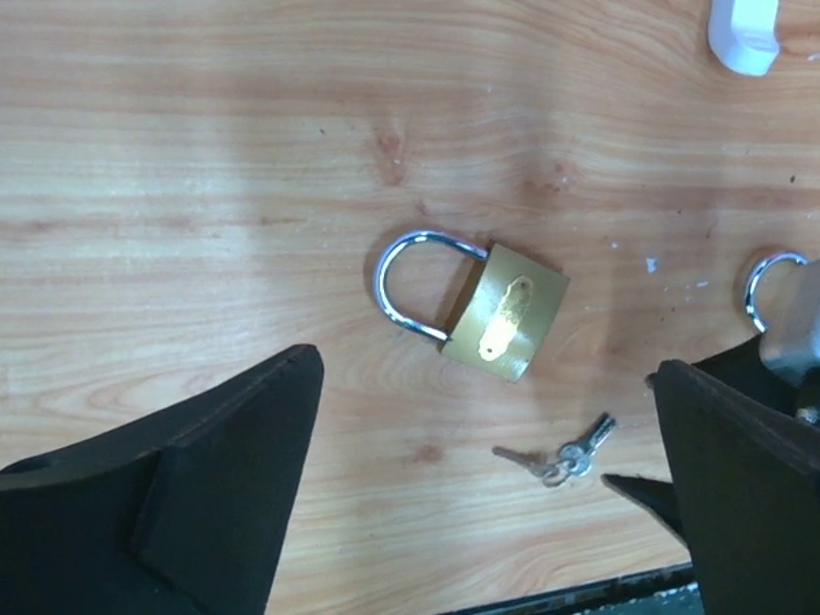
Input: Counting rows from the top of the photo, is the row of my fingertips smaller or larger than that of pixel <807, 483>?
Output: Smaller
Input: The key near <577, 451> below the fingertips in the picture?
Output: Yes
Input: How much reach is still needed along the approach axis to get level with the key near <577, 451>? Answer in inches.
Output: 3.2
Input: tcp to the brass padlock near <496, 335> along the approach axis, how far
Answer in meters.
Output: 0.106
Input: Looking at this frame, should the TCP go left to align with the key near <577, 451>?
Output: No
